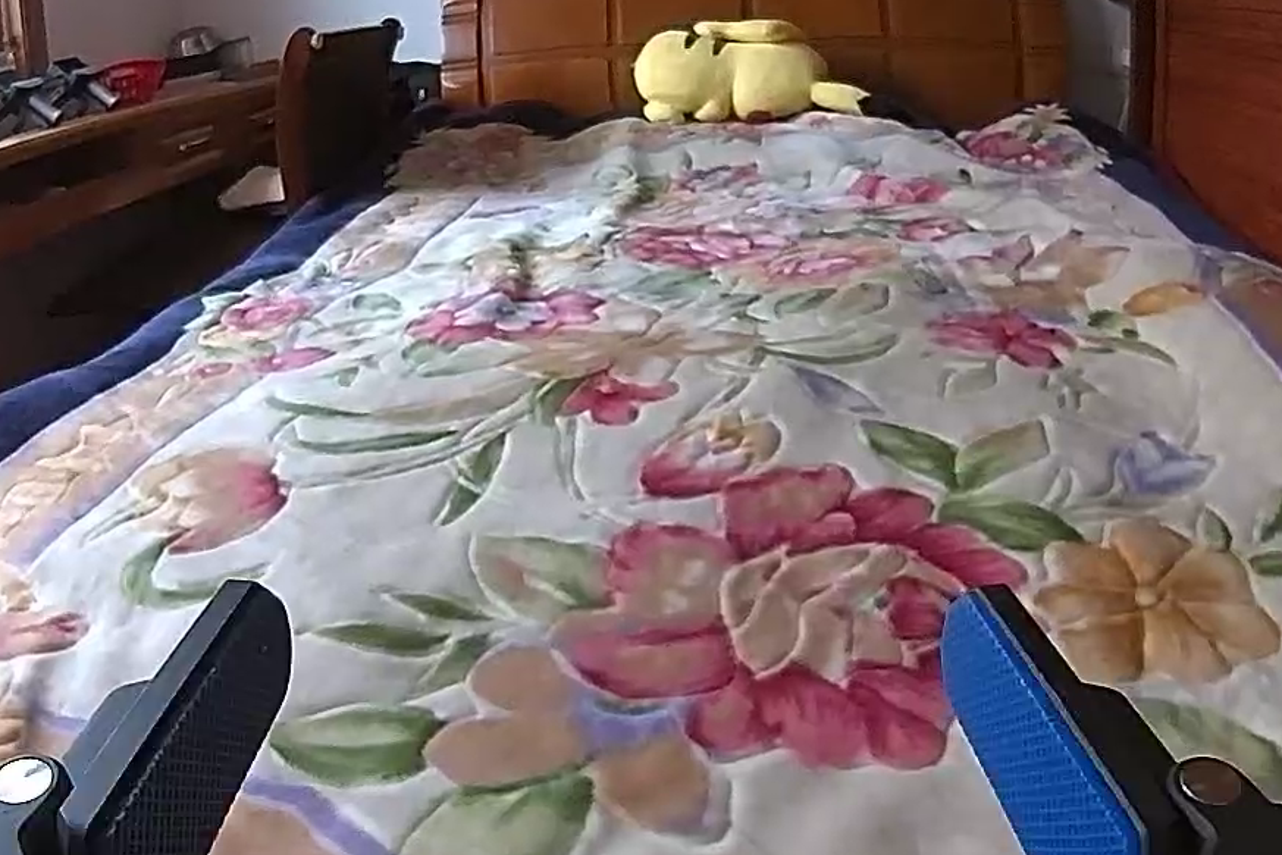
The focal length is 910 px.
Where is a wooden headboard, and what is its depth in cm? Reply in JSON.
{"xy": [944, 13], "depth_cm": 179.1}
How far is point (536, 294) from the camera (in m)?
1.02
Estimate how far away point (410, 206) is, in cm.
147.8
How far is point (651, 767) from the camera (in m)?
0.38
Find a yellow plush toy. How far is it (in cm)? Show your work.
Pixel: (749, 66)
Endpoints: (634, 73), (824, 68)
Apparent size = sqrt((824 - 634)^2 + (73 - 68)^2) = 190 px
Physical size ≈ 36.8 cm
Depth = focal length * physical size / apparent size = 910 * 36.8 / 190 = 176.3 cm
